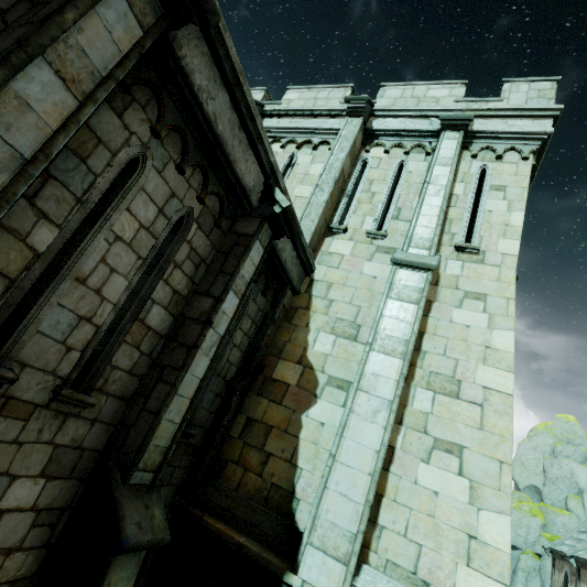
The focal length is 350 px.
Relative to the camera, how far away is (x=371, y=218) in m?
8.60

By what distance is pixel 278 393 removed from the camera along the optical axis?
6.82 meters

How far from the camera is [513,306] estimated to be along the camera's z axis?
264 inches

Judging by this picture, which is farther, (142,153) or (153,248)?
(153,248)

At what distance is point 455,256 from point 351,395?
152 inches

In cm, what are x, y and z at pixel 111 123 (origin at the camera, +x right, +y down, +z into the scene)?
(-177, -166, 331)

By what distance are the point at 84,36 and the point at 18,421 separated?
3282mm

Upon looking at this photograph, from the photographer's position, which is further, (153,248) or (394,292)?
(394,292)

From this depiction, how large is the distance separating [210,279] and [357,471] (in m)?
3.58

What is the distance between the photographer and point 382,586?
16.0ft

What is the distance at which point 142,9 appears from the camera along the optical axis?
2840 millimetres

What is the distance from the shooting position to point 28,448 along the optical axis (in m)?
3.31

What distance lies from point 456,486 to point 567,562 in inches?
1002

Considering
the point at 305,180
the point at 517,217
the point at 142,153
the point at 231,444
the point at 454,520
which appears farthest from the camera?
the point at 305,180

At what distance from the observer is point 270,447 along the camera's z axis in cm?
632

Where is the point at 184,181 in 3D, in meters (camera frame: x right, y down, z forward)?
(-1.37, -1.43, 4.34)

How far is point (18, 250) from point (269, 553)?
502 centimetres

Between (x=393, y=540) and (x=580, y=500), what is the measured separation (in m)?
37.1

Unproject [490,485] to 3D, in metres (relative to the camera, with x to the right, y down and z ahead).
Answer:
(2.87, 2.78, 5.36)

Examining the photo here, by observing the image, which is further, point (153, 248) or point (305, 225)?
point (305, 225)

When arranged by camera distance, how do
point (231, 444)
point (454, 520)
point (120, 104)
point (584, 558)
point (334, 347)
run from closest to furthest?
point (120, 104) → point (454, 520) → point (231, 444) → point (334, 347) → point (584, 558)

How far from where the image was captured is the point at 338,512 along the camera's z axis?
16.9 feet

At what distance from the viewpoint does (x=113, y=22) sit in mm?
2654
